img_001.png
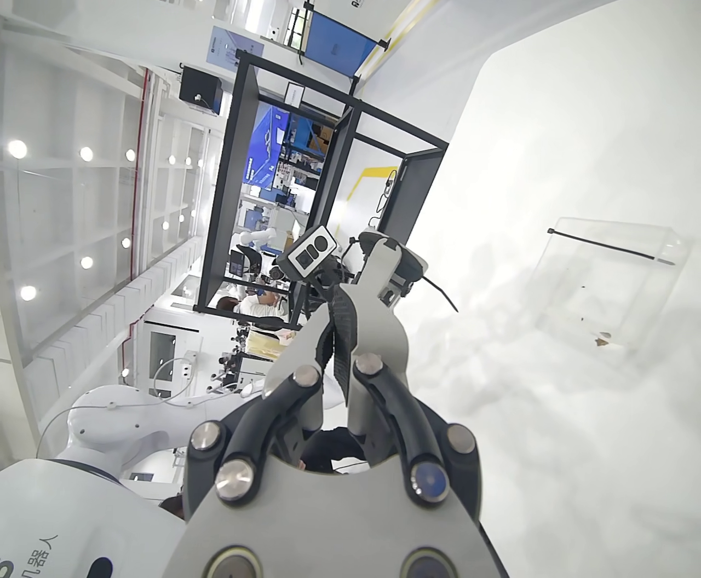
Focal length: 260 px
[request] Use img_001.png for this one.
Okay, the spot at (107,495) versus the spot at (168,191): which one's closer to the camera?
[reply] the spot at (107,495)
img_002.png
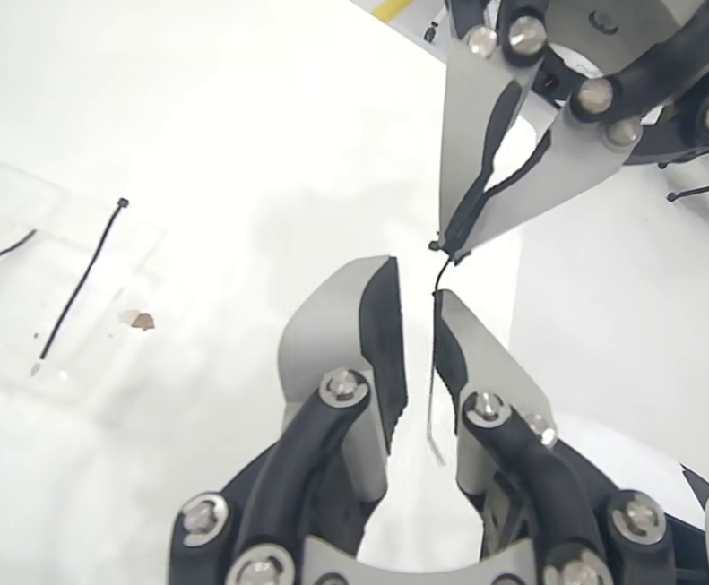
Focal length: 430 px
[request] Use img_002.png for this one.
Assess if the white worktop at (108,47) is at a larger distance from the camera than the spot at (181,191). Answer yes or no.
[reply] yes
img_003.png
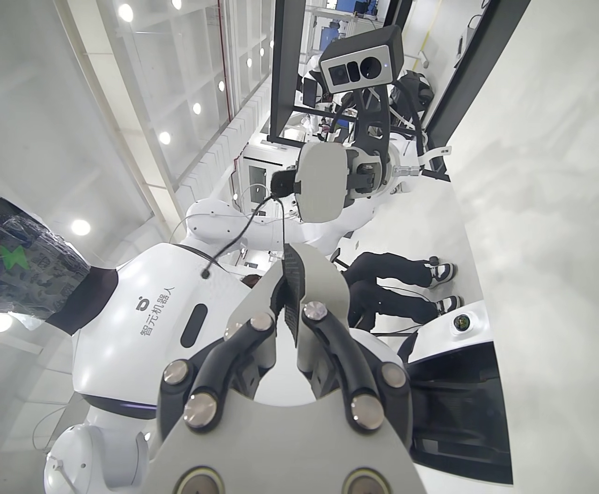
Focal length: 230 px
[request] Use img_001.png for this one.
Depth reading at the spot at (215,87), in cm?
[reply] roughly 237.0 cm
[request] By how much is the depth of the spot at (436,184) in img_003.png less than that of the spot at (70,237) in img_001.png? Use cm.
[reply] 133.0 cm
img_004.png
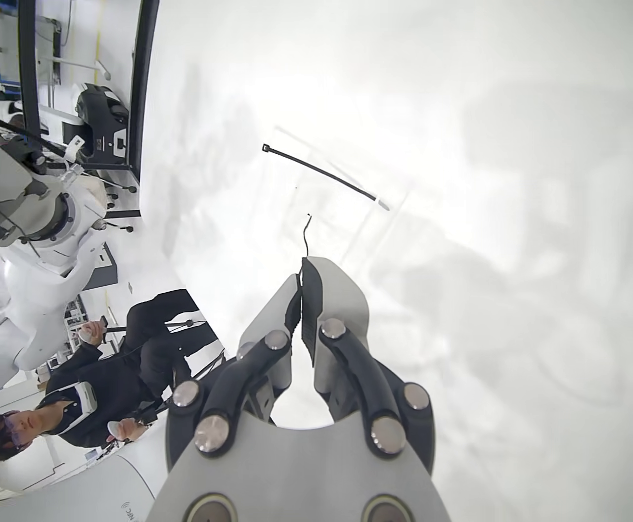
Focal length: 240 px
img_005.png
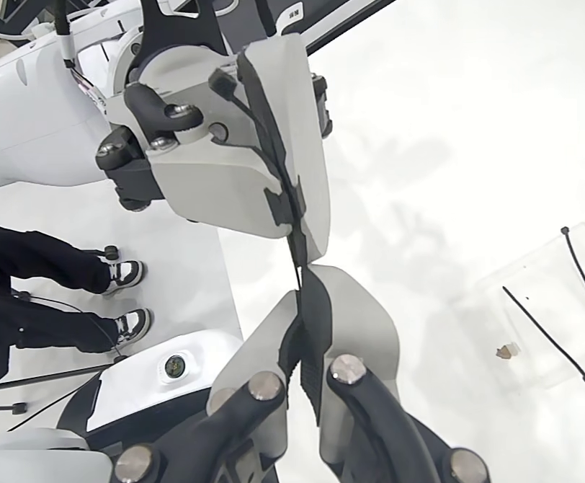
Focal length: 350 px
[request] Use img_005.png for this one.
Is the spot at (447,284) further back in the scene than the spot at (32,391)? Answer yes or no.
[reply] no
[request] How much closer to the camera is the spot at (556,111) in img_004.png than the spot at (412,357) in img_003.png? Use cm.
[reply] 64.4 cm
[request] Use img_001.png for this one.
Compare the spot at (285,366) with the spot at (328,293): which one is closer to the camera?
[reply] the spot at (285,366)
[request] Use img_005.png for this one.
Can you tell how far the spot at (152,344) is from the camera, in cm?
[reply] roughly 110.7 cm
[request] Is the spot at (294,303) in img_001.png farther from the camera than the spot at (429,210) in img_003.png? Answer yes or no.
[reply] no
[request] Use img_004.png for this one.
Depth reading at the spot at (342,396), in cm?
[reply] roughly 7.7 cm
